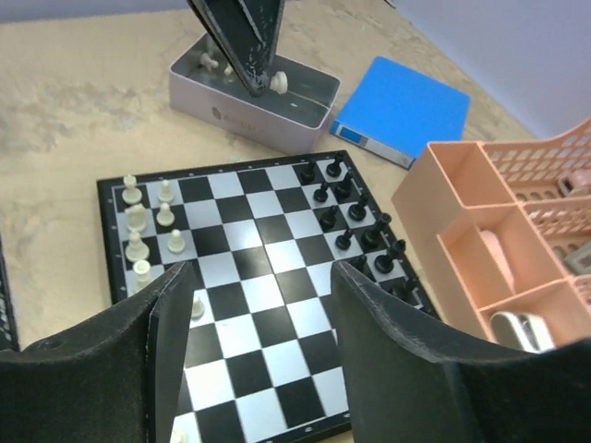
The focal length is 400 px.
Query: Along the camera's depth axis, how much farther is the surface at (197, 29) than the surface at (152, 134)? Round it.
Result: 14cm
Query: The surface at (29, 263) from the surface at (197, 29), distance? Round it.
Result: 43cm
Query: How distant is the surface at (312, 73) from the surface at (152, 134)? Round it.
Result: 21cm
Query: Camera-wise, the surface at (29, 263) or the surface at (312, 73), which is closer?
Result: the surface at (29, 263)
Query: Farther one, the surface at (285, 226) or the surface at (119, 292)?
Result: the surface at (285, 226)
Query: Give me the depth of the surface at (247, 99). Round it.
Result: 51cm
